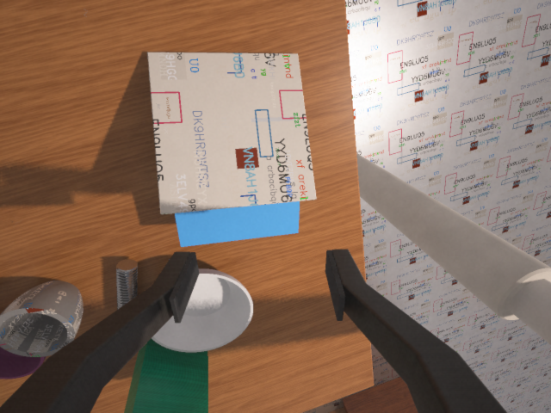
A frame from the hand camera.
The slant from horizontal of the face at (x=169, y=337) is 66 degrees.
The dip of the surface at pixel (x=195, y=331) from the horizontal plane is 53 degrees.
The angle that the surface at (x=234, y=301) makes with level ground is 48 degrees.
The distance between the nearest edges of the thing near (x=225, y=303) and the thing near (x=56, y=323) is 45 millimeters.
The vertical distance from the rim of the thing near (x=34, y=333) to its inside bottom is 34 millimeters.
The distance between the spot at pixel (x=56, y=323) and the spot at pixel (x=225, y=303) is 140 millimeters.
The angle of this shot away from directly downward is 30 degrees.
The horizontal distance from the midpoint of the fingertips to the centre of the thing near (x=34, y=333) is 180 millimeters.
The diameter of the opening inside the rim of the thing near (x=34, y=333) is 41 millimeters.
